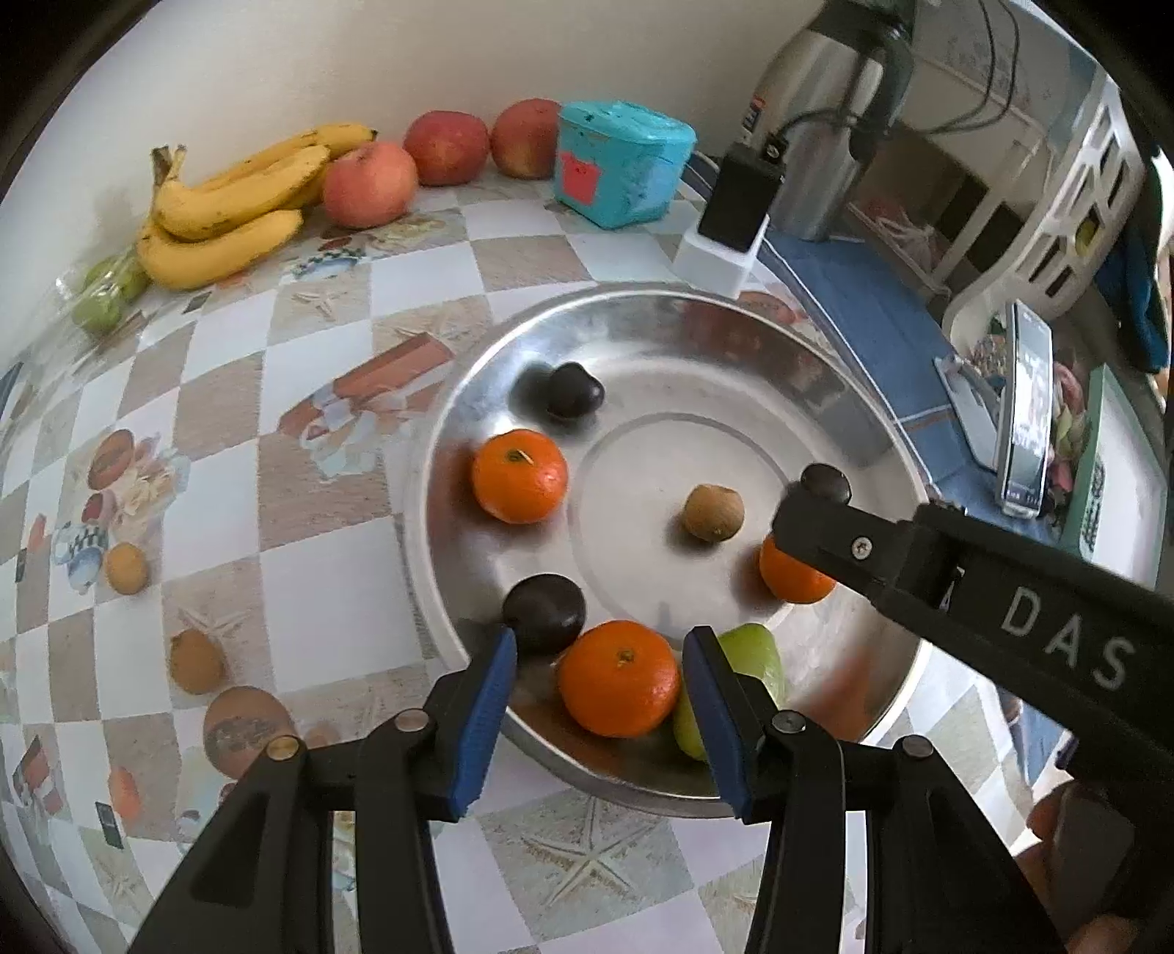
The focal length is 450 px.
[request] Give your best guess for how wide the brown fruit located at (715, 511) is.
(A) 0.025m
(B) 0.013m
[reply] (A)
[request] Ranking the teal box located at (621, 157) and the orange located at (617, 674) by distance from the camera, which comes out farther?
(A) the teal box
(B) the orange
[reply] (A)
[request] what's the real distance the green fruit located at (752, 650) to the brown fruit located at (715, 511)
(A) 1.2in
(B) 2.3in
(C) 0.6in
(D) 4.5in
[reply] (B)
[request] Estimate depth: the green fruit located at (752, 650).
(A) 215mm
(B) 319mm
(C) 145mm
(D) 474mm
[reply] (C)
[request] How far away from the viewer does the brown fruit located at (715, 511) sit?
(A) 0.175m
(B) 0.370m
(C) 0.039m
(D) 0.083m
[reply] (A)
